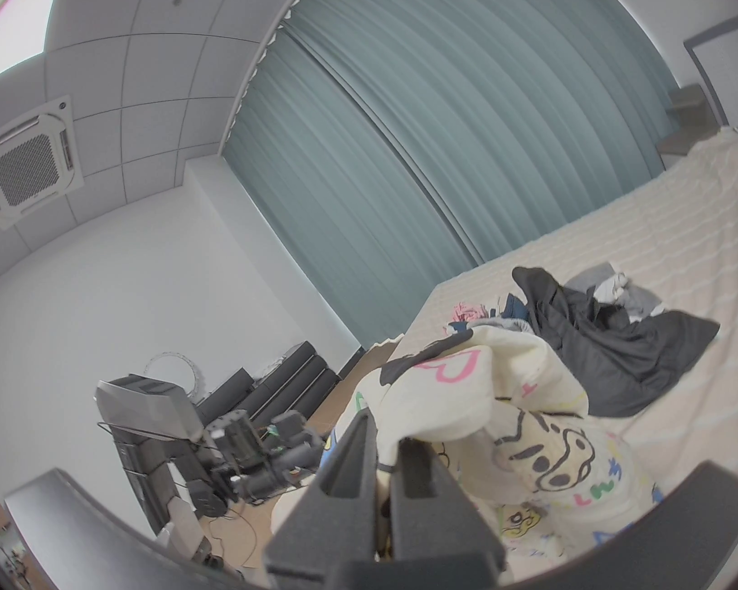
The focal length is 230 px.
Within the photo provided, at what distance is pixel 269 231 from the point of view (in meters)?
2.38

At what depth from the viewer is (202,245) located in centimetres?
220.8

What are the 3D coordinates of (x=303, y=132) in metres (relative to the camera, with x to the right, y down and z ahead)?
(-0.537, -1.311, 1.625)

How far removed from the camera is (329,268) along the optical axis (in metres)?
2.25

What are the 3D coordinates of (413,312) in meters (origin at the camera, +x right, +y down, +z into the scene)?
(0.385, 0.154, 2.025)

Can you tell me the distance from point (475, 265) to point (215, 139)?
291.1 cm

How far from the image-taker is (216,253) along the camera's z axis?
2275 mm

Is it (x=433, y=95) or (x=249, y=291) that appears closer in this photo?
(x=433, y=95)

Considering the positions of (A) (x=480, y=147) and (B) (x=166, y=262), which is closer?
(A) (x=480, y=147)

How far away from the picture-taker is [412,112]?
119.4 cm

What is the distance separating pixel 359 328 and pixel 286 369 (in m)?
0.85

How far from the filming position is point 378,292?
2106 millimetres

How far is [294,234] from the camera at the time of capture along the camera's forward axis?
226.7 cm

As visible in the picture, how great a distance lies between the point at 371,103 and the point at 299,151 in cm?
76.8

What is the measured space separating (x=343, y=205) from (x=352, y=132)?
56.9 cm

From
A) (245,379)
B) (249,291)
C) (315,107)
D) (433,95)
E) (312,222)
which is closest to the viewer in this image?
(433,95)

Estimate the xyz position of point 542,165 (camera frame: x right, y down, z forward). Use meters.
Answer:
(0.965, -0.712, 1.002)

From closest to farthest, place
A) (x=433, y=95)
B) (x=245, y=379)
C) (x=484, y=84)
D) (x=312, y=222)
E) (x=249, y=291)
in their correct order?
1. (x=484, y=84)
2. (x=433, y=95)
3. (x=245, y=379)
4. (x=312, y=222)
5. (x=249, y=291)

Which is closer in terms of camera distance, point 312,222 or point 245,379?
point 245,379

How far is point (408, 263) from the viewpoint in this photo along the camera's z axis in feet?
5.89

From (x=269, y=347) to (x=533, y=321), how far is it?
239.5 cm

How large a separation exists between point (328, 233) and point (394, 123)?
1.07 metres

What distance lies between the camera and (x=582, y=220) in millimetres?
794
